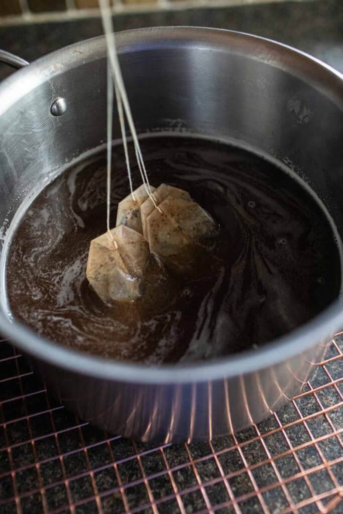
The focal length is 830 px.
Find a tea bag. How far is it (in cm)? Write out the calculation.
Location: (176, 227)
Endpoints: (156, 188), (194, 263)
Size in pixels = sqrt((194 - 156)**2 + (263 - 188)**2) = 84 px
Physical size ~ 4.7 cm
Distance = focal length * physical size / size in pixels = 830 * 4.7 / 84 = 46.4 cm
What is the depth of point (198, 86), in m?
0.512
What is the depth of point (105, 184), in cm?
51.2
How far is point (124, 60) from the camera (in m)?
0.491
